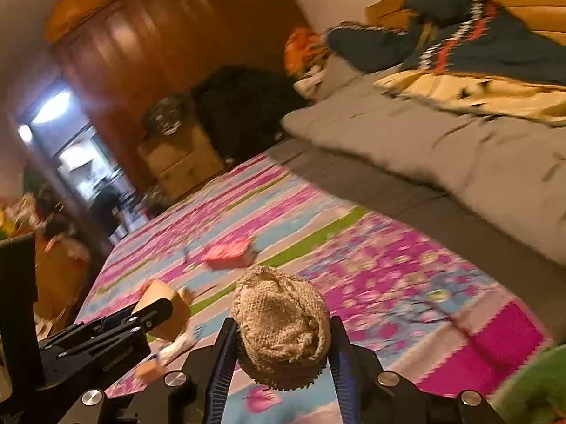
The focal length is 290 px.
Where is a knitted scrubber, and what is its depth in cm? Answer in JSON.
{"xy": [282, 330], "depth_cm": 10.8}
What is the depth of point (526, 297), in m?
0.27
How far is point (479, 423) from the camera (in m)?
0.05
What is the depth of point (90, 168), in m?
2.86
